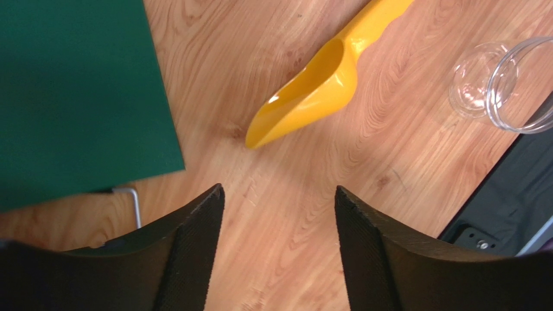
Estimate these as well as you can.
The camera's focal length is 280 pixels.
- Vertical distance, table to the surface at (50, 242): 0.0 cm.
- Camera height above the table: 28.0 cm.
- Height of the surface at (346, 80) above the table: 6.3 cm.
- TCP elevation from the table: 14.7 cm.
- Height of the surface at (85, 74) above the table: 1.8 cm.
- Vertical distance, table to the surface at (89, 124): 2.1 cm.
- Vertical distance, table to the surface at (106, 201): 0.0 cm.
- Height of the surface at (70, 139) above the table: 2.6 cm.
